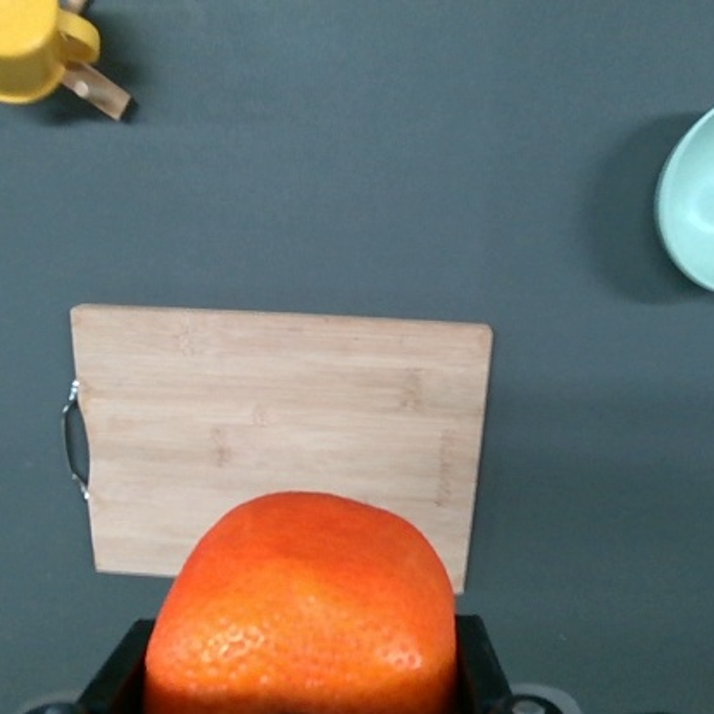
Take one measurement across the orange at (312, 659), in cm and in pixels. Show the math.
Real span ≈ 6.1 cm
Opposite edges: (147, 659), (454, 659)
Apparent span = 454 − 147 = 307 px
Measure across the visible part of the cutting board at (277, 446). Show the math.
Real span ≈ 32.6 cm
Opposite edges: (87, 437), (478, 457)
Apparent span = √((478 − 87)² + (457 − 437)²) = 392 px
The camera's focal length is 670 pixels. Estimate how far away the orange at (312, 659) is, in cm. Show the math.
Depth = focal length × real span ÷ apparent span = 670 × 6.1 ÷ 307 = 13.3 cm
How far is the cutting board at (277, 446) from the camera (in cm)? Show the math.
Depth = focal length × real span ÷ apparent span = 670 × 32.6 ÷ 392 = 55.7 cm
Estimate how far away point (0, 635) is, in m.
0.64
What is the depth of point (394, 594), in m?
0.13
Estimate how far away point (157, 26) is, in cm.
46.8
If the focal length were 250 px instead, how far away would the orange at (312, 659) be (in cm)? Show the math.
Depth = focal length × real span ÷ apparent span = 250 × 6.1 ÷ 307 = 5.0 cm
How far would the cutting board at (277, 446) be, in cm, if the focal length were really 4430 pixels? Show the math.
Depth = focal length × real span ÷ apparent span = 4430 × 32.6 ÷ 392 = 368.4 cm
